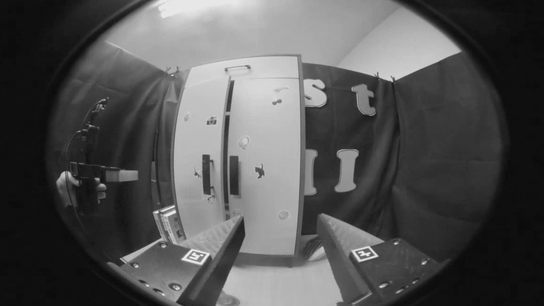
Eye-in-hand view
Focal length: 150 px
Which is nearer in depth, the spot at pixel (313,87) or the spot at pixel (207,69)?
The spot at pixel (207,69)

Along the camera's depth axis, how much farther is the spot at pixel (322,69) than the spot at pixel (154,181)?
About 18.4 cm

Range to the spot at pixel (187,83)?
About 55.0 cm

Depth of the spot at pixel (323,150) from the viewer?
About 85.5 cm

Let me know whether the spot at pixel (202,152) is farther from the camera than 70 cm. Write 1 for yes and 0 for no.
0

